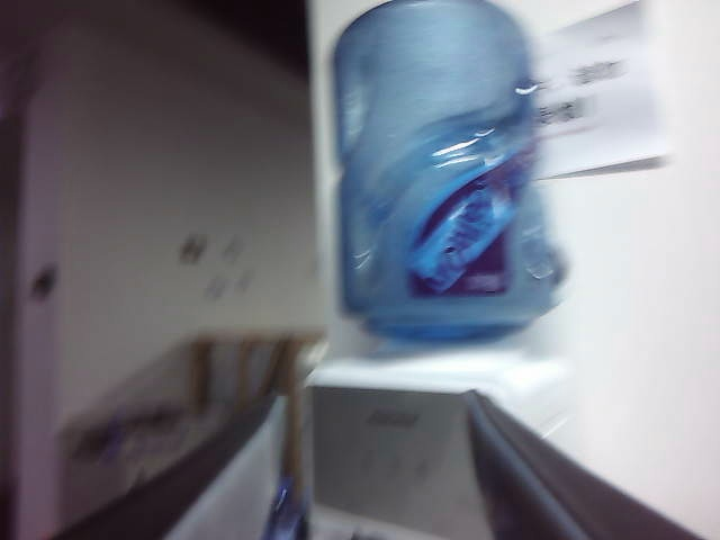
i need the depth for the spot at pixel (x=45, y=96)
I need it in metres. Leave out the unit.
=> 1.759
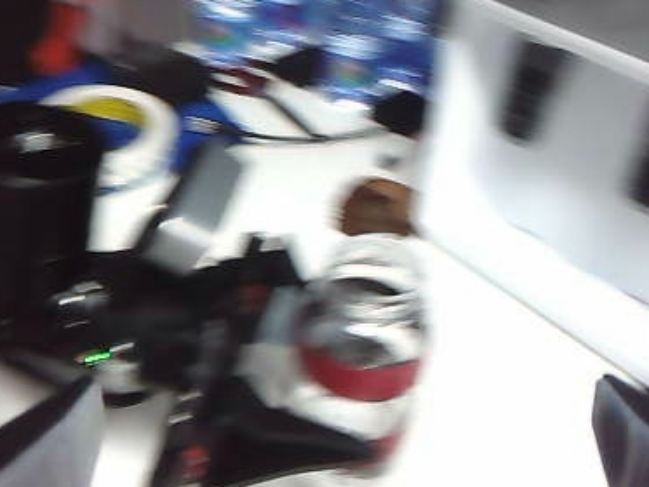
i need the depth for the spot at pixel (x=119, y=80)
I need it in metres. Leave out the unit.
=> 0.778
